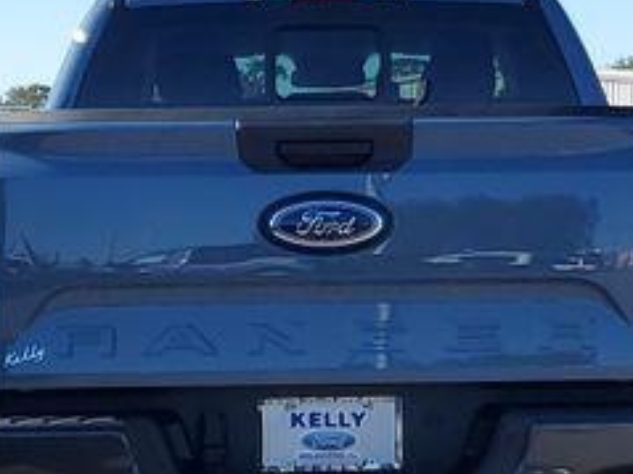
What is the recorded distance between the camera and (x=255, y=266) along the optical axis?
4.81m

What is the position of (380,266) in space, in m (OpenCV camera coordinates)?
(0.15, 0.07, 4.81)

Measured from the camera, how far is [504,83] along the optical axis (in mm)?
6548

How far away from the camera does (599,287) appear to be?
482cm

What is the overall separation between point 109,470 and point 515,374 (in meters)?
0.99

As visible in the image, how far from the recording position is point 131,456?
4.80 meters

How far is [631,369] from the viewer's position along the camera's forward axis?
4805 millimetres

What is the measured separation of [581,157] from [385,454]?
867 millimetres

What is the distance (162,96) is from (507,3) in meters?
1.16

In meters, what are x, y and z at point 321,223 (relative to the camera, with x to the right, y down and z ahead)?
(0.01, -0.03, 4.83)

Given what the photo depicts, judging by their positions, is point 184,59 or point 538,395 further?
point 184,59

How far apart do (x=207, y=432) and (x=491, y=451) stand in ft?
2.26

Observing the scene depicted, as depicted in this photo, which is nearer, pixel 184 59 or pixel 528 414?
pixel 528 414

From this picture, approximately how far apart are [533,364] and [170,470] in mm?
908

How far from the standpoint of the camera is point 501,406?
483 cm

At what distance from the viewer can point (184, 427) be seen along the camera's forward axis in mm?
4868

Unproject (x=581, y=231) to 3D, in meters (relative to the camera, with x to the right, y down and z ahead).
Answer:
(0.64, -0.01, 4.82)

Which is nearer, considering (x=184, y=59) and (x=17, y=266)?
(x=17, y=266)

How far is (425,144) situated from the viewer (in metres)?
4.87

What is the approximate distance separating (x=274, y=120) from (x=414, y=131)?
34 centimetres

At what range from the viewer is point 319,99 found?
662 centimetres
